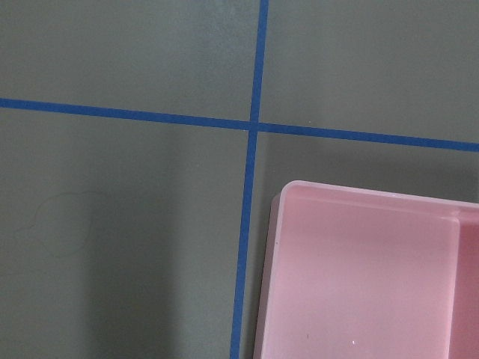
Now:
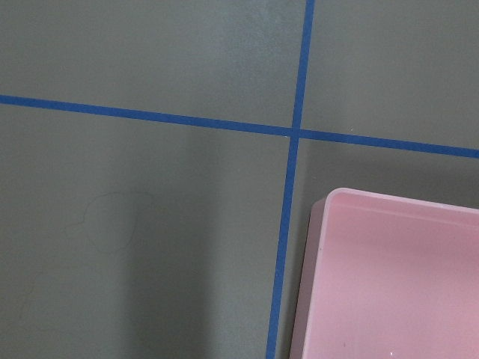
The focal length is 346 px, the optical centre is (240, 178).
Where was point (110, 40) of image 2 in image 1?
[56, 33]
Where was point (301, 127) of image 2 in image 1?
[259, 120]
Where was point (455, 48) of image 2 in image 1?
[407, 39]
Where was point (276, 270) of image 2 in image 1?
[238, 265]
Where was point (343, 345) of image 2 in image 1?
[307, 336]
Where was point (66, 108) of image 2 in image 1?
[11, 106]
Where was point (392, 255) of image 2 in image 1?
[352, 245]
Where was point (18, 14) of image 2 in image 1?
out of view
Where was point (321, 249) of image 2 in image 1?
[277, 243]
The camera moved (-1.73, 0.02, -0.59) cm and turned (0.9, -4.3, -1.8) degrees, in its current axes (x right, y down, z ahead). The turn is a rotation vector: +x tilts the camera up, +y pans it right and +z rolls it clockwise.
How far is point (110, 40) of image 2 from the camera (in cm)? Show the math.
Same point in image 1: (56, 33)
Lens distortion: small
With the camera's turn undone = (56, 33) rotated by (-0.9, 4.3, 1.8) degrees = (93, 39)
Shift in x = 93 − 110 = -17 px
Pixels from centre = 93 − 240 = -147 px
Depth = (focal length × move right − pixels from centre × move ahead) ÷ shift = (346 × (-1.73) − (-147) × (-0.59)) ÷ (-17) = (-598.58 − 86.73) ÷ (-17) = -685.31 ÷ (-17) = 40.3 cm
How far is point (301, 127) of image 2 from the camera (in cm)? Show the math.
Same point in image 1: (259, 120)
Lens distortion: small
With the camera's turn undone = (259, 120) rotated by (-0.9, 4.3, 1.8) degrees = (287, 126)
Shift in x = 287 − 301 = -14 px
Pixels from centre = 287 − 240 = 47 px
Depth = (focal length × move right − pixels from centre × move ahead) ÷ shift = (346 × (-1.73) − 47 × (-0.59)) ÷ (-14) = (-598.58 − (-27.73)) ÷ (-14) = -570.85 ÷ (-14) = 40.8 cm
